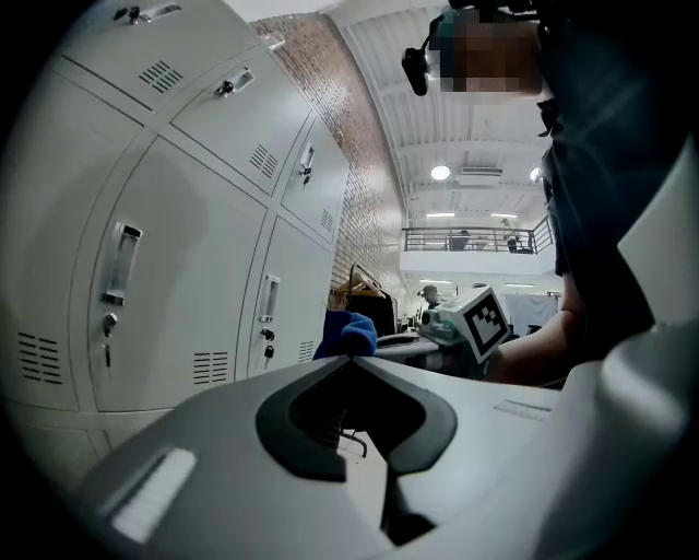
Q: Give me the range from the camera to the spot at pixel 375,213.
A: Its depth is about 265.7 centimeters.
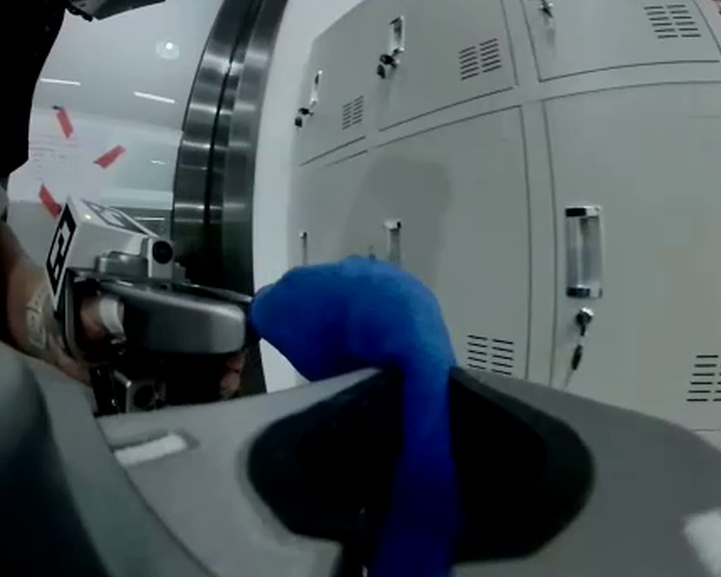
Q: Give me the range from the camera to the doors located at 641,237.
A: Its depth is about 15.9 centimeters.
